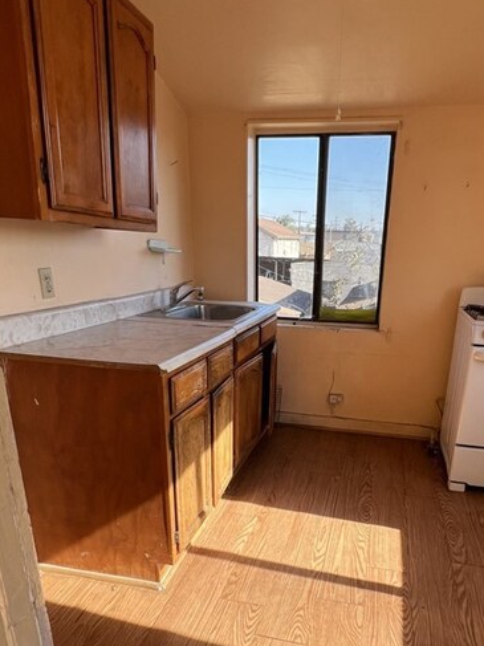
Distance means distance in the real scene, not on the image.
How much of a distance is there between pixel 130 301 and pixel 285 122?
158cm

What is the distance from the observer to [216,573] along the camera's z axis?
170 cm

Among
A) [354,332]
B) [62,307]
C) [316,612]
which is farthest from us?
[354,332]

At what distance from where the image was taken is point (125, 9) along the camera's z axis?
2.00 m

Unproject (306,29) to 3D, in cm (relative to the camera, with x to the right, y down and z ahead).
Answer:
(34, -137, 240)

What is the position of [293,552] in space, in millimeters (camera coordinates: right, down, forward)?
(236, 1057, 1814)

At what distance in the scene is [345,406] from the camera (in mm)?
3143

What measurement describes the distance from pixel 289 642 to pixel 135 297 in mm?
1880

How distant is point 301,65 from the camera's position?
2.65 metres

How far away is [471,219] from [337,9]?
1371mm

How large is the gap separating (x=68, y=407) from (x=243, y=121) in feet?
7.63

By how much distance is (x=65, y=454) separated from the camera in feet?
5.44

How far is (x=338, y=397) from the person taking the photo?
3.13 meters

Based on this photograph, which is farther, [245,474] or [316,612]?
[245,474]

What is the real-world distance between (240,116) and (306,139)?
0.46 metres

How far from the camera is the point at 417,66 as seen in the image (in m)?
2.53

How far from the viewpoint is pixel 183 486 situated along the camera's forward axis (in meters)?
1.69

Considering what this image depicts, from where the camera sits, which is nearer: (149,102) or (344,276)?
(149,102)

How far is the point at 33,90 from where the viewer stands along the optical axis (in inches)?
60.5

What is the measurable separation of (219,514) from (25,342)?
1197 mm

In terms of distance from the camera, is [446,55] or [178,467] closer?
[178,467]

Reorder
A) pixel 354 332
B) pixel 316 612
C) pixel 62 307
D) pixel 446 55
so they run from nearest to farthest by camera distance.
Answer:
pixel 316 612 < pixel 62 307 < pixel 446 55 < pixel 354 332

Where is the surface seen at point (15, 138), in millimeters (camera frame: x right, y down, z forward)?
(-667, -522, 1544)
